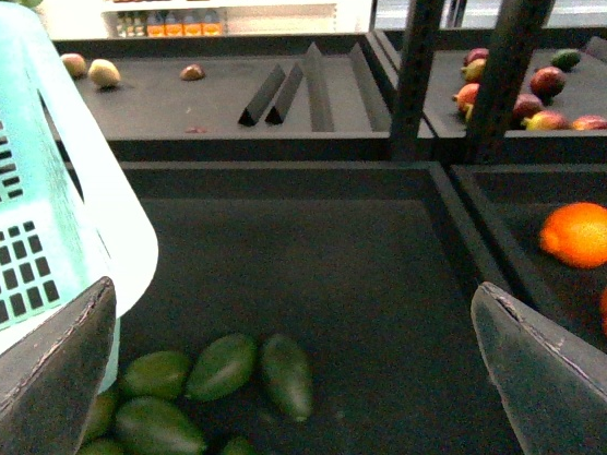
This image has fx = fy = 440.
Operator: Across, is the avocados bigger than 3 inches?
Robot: no
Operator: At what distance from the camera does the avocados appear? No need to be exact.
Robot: approx. 19 inches
